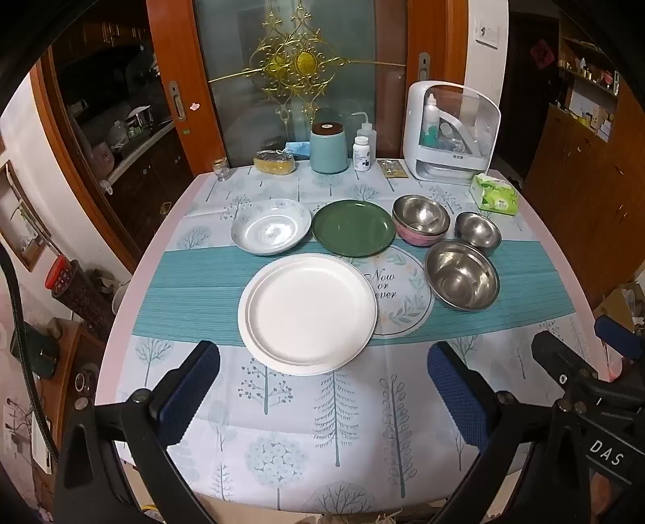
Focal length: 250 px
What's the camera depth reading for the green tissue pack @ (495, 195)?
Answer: approximately 0.52 metres
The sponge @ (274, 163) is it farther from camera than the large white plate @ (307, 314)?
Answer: yes
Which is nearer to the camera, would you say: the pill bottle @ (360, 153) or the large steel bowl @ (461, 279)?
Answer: the large steel bowl
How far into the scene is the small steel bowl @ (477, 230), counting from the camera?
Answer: approximately 0.45 metres
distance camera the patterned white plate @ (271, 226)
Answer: approximately 0.55 metres
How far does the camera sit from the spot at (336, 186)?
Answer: approximately 0.64 metres
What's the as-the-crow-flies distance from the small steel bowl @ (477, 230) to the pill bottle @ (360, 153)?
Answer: approximately 0.38 metres
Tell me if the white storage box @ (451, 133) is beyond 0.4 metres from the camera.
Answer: yes
